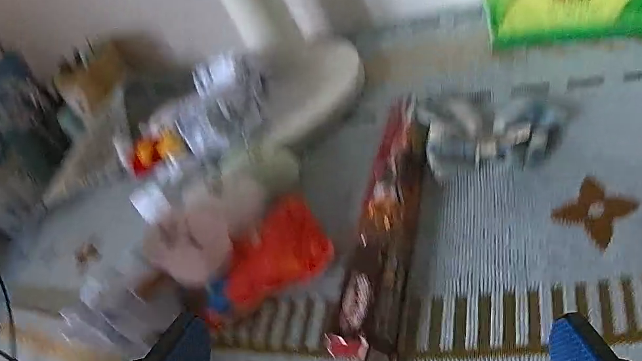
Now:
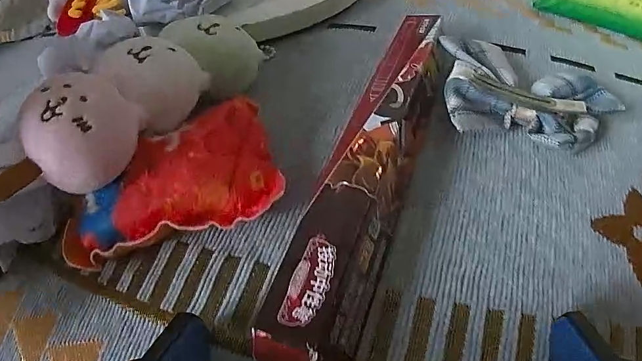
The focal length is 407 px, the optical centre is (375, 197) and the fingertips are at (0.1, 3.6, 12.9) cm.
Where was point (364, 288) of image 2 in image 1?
[394, 298]
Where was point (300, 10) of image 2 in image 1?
[316, 115]
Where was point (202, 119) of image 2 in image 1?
[269, 218]
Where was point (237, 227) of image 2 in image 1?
[308, 281]
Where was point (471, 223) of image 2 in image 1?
[462, 239]
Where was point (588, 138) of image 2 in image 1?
[539, 152]
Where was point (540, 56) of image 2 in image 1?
[503, 91]
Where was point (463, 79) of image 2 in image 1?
[436, 140]
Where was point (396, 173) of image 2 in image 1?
[402, 220]
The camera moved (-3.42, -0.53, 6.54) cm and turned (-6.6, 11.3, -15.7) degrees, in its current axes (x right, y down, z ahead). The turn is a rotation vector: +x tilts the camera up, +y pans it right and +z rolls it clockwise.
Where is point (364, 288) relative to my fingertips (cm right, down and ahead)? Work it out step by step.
Same point in image 1: (394, 298)
Lens distortion: small
With the camera's turn undone = (394, 298) rotated by (6.6, -11.3, 15.7) degrees = (293, 241)
Disparity in x = 293 - 364 = -71 px
Pixels from centre = 293 - 375 = -82 px
Depth = (focal length × move right - pixels from centre × move ahead) / disparity = (407 × (-3.42) - (-82) × 6.54) / (-71) = (-1391.94 - (-536.28)) / (-71) = -855.66 / (-71) = 12.1 cm
Right of the camera = (x - centre x) × depth / focal length = (364 - 375) × 12.1 / 407 = -0.3 cm
Down from the camera = (y - centre y) × depth / focal length = (288 - 197) × 12.1 / 407 = 2.7 cm
From the fingertips = (right, down, depth) - fingertips = (-0.3, 2.7, 12.1) - (0.1, 3.6, 12.9) = (-0.4, -0.9, -0.8) cm
Would the fingertips close on that exact spot? maybe
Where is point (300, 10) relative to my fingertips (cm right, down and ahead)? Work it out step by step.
Same point in image 1: (316, 115)
Lens distortion: too large to triangulate
Depth ≈ 19.4 cm
Right of the camera ≈ -3.9 cm
Down from the camera ≈ -9.7 cm
From the fingertips = (right, down, depth) - fingertips = (-3.9, -9.7, 19.4) - (0.1, 3.6, 12.9) = (-4.0, -13.3, 6.5) cm
Would the fingertips close on that exact spot? no
